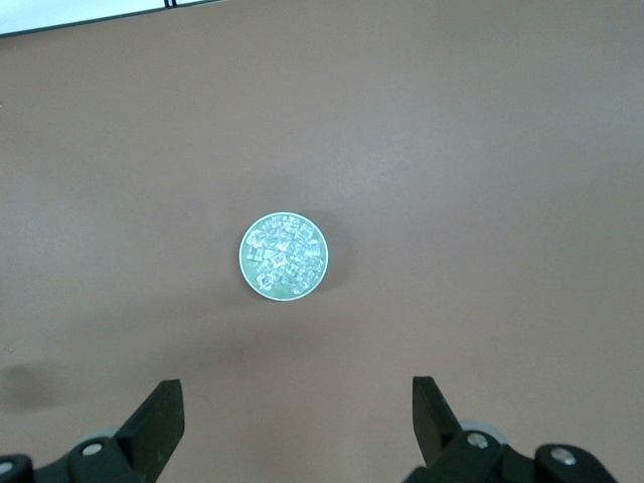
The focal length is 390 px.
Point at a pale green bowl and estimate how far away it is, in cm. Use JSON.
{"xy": [280, 292], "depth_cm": 60.9}
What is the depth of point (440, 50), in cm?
62.4
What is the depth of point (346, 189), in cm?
63.5
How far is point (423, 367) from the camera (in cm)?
65.6
